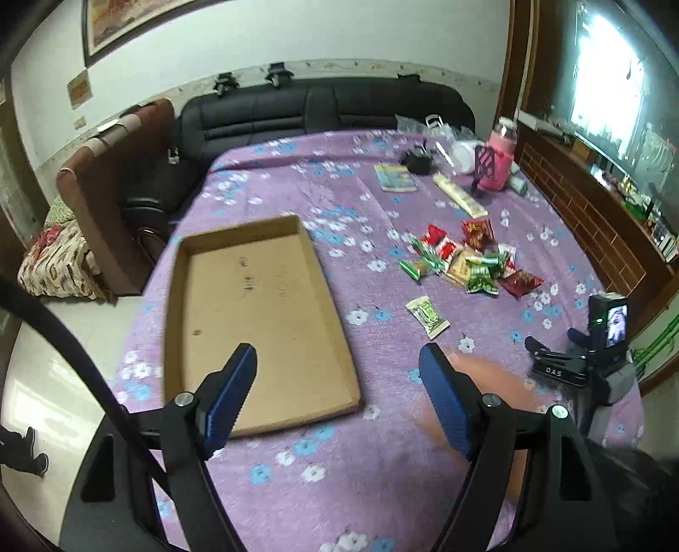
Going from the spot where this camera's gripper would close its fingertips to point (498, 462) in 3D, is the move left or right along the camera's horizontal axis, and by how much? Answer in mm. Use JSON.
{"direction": "right", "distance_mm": 43}

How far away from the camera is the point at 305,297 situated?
1.116 ft

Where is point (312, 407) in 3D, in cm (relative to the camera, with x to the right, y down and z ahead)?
(-2.5, 13.4, 25.1)

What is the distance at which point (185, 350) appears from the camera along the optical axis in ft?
0.926

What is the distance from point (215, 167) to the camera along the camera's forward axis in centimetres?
55.7

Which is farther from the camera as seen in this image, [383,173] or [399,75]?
[399,75]

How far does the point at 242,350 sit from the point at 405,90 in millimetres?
1644

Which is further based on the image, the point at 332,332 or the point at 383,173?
the point at 383,173

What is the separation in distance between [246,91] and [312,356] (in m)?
1.552

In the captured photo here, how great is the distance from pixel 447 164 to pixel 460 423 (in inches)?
26.52

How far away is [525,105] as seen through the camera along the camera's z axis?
3.085 feet

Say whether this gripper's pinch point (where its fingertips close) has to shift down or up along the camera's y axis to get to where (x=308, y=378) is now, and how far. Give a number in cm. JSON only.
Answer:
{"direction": "down", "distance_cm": 7.3}

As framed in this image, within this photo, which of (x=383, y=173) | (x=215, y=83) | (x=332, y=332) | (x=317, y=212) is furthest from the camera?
(x=215, y=83)

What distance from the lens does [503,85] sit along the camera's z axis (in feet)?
3.437

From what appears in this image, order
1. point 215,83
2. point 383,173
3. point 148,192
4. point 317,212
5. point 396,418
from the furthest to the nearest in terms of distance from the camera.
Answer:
point 215,83
point 148,192
point 383,173
point 317,212
point 396,418

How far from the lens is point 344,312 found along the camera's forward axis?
330 mm

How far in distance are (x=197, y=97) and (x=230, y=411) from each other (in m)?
1.808

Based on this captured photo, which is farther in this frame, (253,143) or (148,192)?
(253,143)

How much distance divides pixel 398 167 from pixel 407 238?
258 mm

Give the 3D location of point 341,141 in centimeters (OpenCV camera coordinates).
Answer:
(1.2, -35.5, 60.4)

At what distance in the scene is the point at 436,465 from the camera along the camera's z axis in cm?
20.5

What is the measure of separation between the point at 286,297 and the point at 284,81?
1.475 meters

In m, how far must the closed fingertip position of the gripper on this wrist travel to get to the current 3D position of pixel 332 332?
0.171

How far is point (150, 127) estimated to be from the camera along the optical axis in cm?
104.2

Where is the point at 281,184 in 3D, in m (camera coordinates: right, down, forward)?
(-0.117, -0.200, 0.512)

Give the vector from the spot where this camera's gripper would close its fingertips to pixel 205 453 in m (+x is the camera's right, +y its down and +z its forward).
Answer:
(-0.039, 0.017, -0.073)

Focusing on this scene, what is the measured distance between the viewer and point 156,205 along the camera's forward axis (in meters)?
1.003
